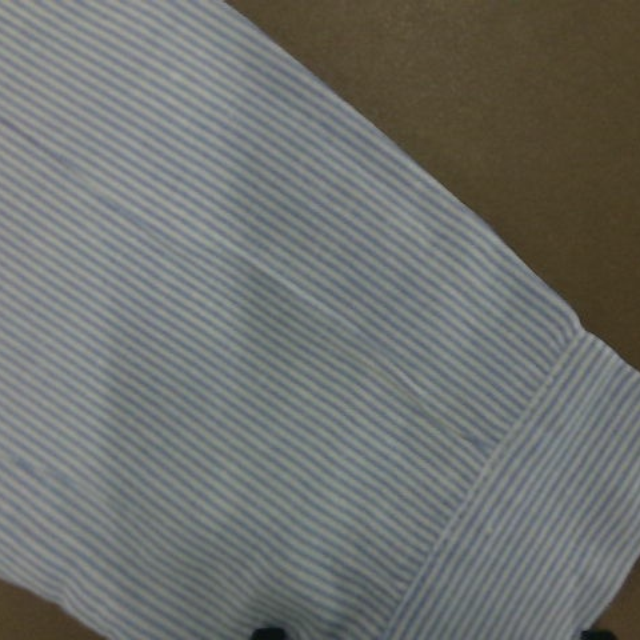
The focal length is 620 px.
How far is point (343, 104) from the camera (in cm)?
14.4
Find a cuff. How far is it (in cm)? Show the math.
Position in the image: (570, 499)
Opposite edges: (476, 480), (624, 578)
Span in pixels = √((624 - 476)² + (578 - 480)²) = 178 px
Actual span ≈ 4.3 cm
Depth = focal length · actual span / span in pixels = 620 · 4.3 / 178 = 15.0 cm
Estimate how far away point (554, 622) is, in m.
0.148
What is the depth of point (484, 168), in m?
0.146
